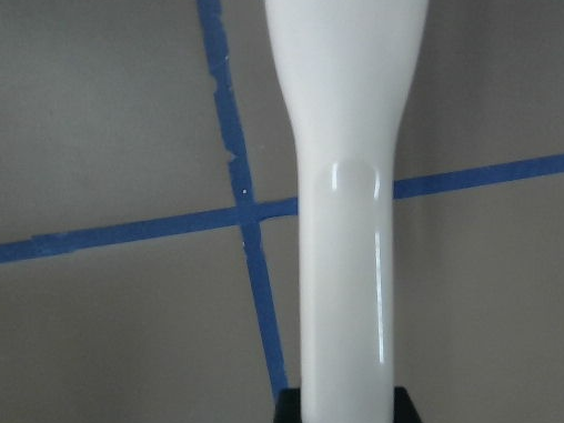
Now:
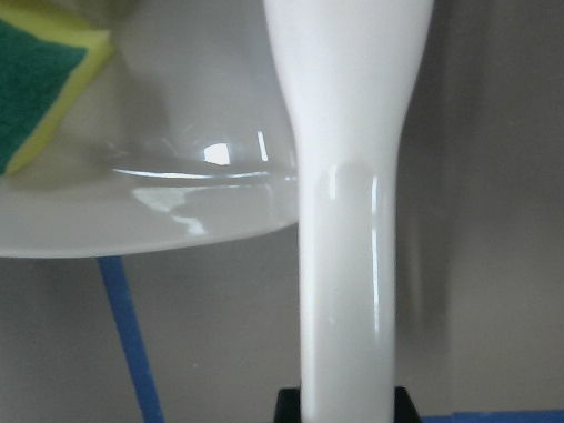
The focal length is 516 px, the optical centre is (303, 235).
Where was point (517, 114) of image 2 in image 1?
out of view
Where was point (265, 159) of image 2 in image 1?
out of view
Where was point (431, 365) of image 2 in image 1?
[0, 181]
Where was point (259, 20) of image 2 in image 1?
out of view
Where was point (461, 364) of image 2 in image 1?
[29, 177]
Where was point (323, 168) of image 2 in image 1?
moved
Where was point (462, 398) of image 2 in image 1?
[45, 214]
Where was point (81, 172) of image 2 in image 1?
out of view
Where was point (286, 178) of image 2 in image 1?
out of view
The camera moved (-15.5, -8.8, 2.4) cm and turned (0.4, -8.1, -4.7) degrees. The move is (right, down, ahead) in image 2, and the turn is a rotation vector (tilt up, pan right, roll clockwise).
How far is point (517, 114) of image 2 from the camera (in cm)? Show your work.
Same point in image 1: out of view, so can't triangulate
Depth by eye ≈ 17.6 cm
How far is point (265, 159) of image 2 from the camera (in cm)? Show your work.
Same point in image 1: out of view, so can't triangulate
Depth by eye ≈ 16.7 cm
